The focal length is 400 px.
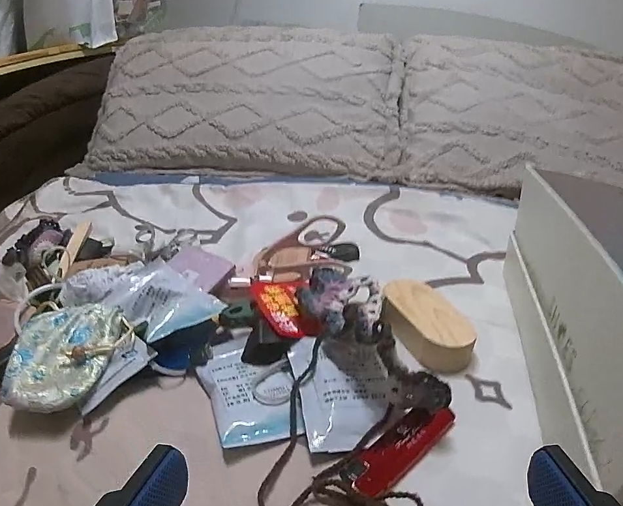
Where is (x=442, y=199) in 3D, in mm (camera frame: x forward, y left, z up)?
(476, -158, 70)

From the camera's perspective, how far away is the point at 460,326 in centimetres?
26.7

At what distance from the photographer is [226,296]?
1.031 ft

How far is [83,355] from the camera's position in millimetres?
241

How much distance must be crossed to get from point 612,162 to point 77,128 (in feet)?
3.613

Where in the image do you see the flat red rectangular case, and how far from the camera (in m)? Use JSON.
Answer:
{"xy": [402, 448], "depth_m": 0.189}

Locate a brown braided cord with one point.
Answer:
(331, 497)

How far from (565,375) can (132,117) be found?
86.3 centimetres

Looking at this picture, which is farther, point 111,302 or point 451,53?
point 451,53

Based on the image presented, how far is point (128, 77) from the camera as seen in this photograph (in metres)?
0.788

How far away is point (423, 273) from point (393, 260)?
0.035m

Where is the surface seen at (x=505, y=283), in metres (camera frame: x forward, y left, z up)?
(0.366, -0.191, -0.025)

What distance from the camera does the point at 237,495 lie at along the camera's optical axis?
0.570 ft

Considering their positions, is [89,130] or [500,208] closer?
[500,208]

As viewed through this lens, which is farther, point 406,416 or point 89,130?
point 89,130

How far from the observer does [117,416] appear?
0.722ft

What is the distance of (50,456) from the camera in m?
0.188

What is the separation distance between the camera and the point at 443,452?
0.639ft

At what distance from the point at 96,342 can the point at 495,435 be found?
27.2 centimetres
